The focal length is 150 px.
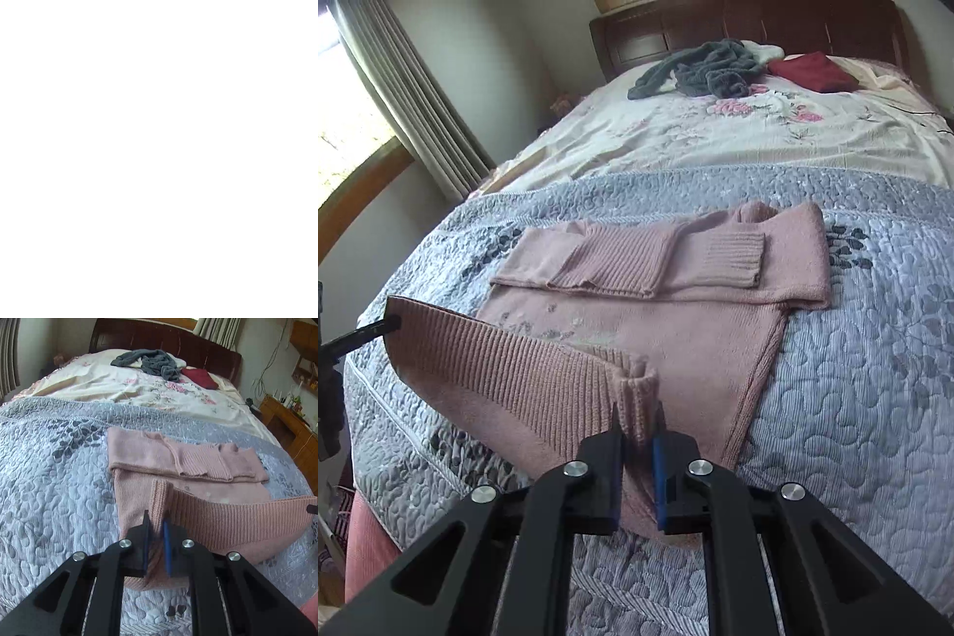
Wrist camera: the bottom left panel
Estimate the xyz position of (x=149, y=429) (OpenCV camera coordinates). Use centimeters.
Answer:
(-3.0, -16.1, 49.0)

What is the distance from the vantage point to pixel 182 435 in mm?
520

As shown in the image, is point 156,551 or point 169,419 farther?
point 169,419

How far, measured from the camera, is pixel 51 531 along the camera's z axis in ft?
0.588

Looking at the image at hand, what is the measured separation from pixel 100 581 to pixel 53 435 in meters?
0.407

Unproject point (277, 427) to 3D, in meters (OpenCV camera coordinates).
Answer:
(1.743, -0.728, 1.622)

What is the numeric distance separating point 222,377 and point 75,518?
6.123ft

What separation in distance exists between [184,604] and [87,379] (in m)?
0.935

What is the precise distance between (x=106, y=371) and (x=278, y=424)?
2.225m

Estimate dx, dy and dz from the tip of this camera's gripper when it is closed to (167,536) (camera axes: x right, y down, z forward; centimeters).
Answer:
(0.7, -0.2, -4.6)

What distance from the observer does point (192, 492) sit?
329 millimetres

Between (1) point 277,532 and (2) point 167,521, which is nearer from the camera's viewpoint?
(2) point 167,521

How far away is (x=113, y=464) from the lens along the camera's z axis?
0.977 feet

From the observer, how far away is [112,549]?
0.071 meters

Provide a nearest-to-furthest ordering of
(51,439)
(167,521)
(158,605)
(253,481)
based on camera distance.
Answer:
(167,521), (158,605), (51,439), (253,481)

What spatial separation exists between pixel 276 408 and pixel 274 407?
37 millimetres

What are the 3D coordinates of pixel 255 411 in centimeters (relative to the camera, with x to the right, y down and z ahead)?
(130.7, -88.8, 159.1)

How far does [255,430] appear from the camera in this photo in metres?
0.757

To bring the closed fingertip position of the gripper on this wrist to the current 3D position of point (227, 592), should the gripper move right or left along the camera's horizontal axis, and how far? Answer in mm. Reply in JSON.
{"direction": "right", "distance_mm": 36}

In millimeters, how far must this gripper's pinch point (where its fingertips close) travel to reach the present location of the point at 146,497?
151

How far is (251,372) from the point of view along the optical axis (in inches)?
57.27

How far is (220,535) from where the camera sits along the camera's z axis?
0.164 m

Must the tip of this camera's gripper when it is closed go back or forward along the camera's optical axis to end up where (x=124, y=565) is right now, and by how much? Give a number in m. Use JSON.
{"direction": "back", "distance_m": 0.065}

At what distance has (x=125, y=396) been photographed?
0.571m

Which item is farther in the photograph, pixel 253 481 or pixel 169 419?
pixel 169 419

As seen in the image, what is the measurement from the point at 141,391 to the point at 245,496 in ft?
2.173

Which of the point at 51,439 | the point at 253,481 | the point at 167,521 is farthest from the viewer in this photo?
the point at 253,481
